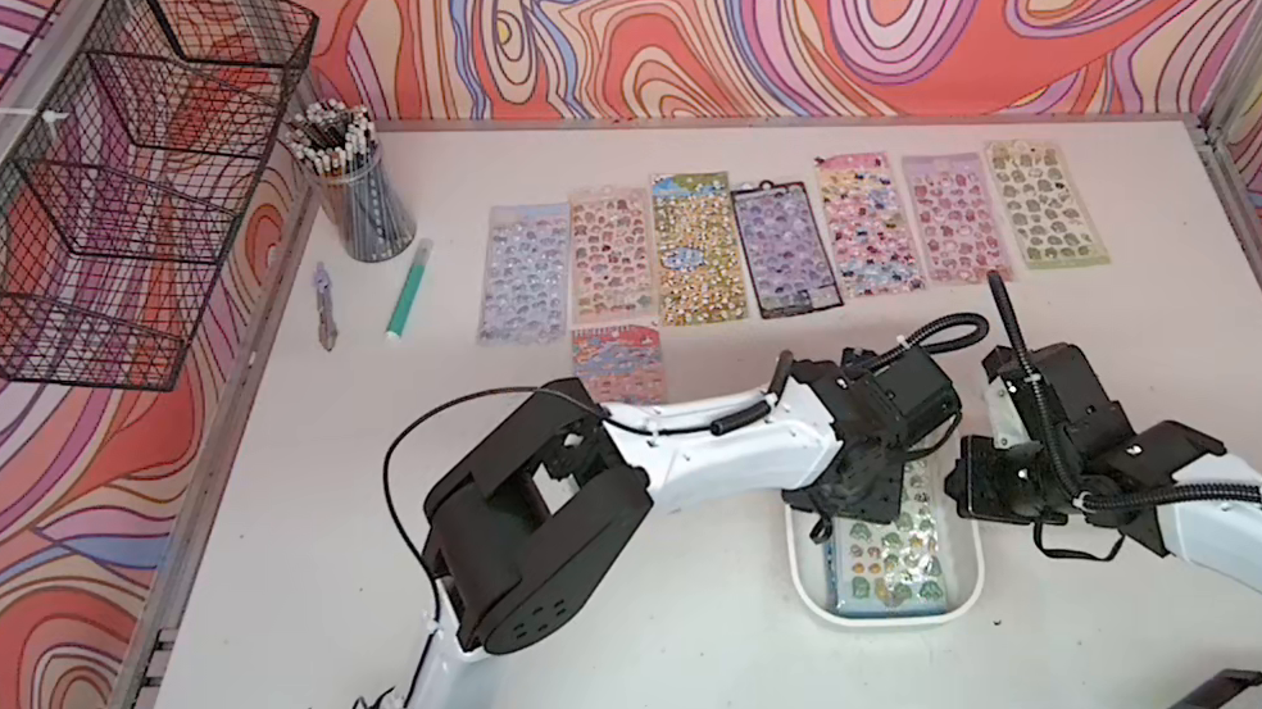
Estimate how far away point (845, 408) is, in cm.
65.0
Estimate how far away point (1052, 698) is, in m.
0.804
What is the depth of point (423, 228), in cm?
112.6
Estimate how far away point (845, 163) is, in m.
1.189
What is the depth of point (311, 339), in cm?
102.2
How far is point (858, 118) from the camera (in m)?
1.266
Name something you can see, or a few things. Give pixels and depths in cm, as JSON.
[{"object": "mesh pen cup with pens", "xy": [331, 141], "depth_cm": 99.4}, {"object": "blue grey pen", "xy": [322, 282], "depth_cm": 105.7}]
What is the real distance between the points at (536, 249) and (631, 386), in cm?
21.8
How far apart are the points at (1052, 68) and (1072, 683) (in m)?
0.728
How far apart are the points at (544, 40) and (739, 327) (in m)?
0.440
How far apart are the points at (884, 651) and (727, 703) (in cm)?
14.3
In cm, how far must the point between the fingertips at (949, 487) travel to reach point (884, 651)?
15.5
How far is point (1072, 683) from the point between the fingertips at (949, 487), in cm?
18.6
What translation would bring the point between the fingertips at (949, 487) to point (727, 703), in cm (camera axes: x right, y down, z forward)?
-20.6, 15.9, -7.9
